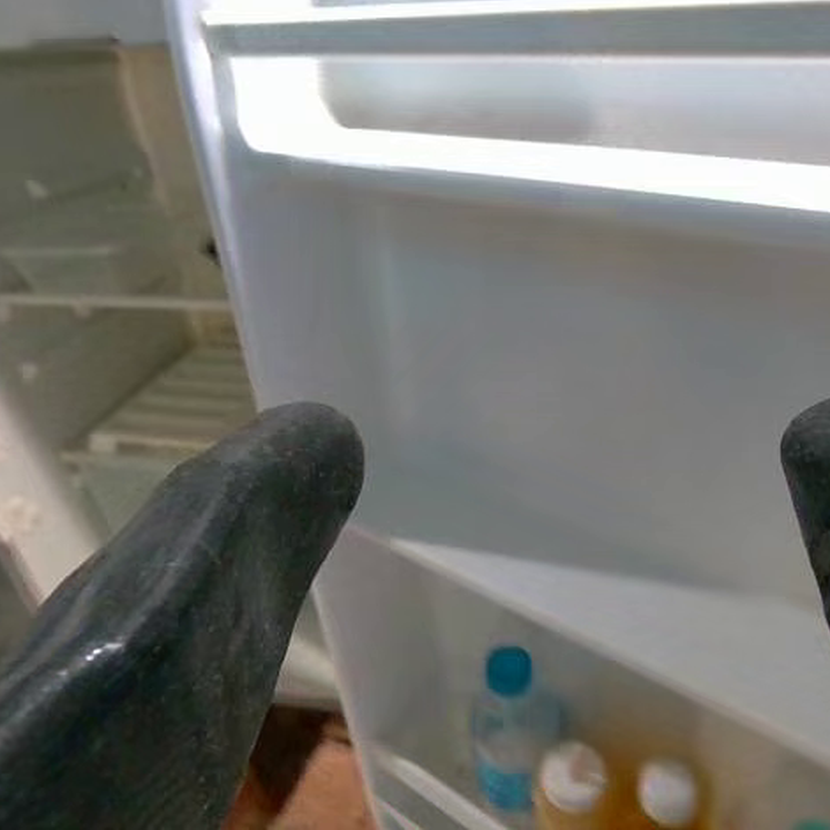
What width must the gripper clear to close on the blue cap located at (509, 663)? Report lengths in mm.
Answer: 29 millimetres
How much distance separates the camera from the blue cap located at (509, 663)?
A: 458 millimetres B: 58 millimetres C: 115 millimetres D: 230 millimetres
Answer: A
